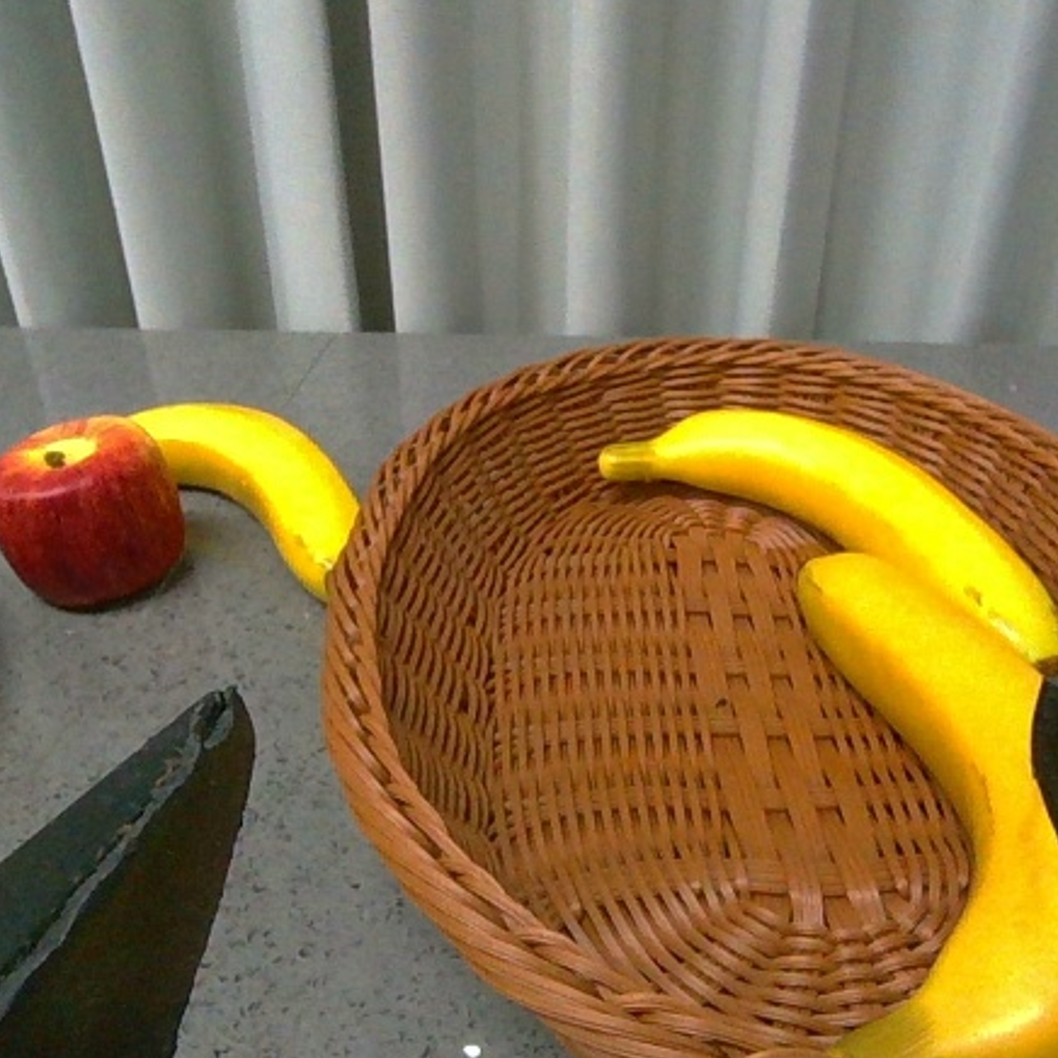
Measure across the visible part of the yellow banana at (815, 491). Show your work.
Actual size ≈ 16.1 cm
Endpoints: (670, 428), (1046, 592)
Size in pixels = √((1046 - 670)² + (592 - 428)²) = 410 px
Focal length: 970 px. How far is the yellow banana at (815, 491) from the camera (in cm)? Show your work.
Depth = focal length · actual size / size in pixels = 970 · 16.1 / 410 = 38.1 cm
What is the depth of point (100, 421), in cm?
38.3
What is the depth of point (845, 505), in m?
0.368
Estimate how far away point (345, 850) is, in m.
0.276
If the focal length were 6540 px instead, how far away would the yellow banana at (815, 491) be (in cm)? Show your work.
Depth = focal length · actual size / size in pixels = 6540 · 16.1 / 410 = 256.8 cm
